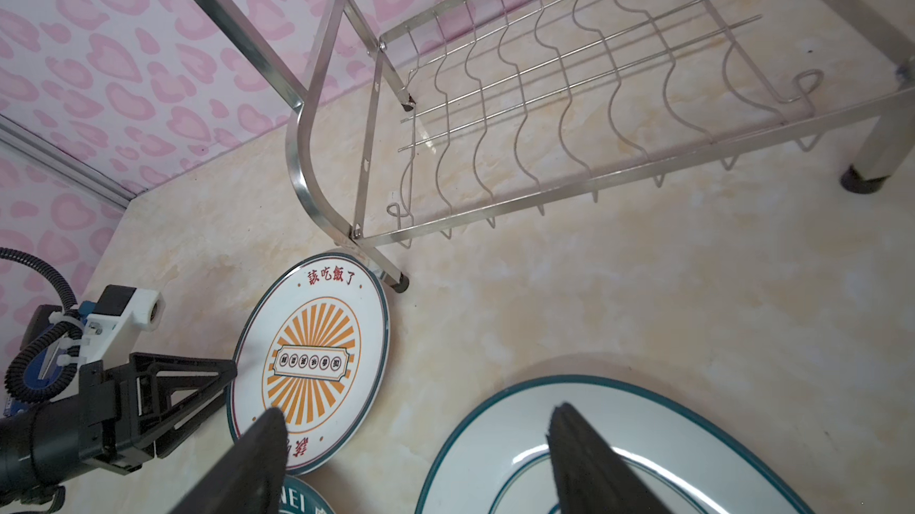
Compute the x-y correction (end-effector frame, no approach) needed to point the gripper at the rack at pixel <605, 69>. I need it in centimetres. No need to be exact. Format: JSON Count left and up as positive.
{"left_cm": -19, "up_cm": 6}
With 49 cm more along my pointing direction, would I still be short of the rack at pixel <605, 69>? Format: JSON
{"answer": false}
what's the side-to-side gap from the fingers to the orange-rimmed star plate at pixel <313, 345>
I need it in centimetres. No need to be exact. Format: JSON Count left as positive.
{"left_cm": 9}
If the hand keeps moving straight where it points, how far until the fingertips are level with the orange-rimmed star plate at pixel <313, 345>, in centimetres? No need to be exact. Format: JSON
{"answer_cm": 19}
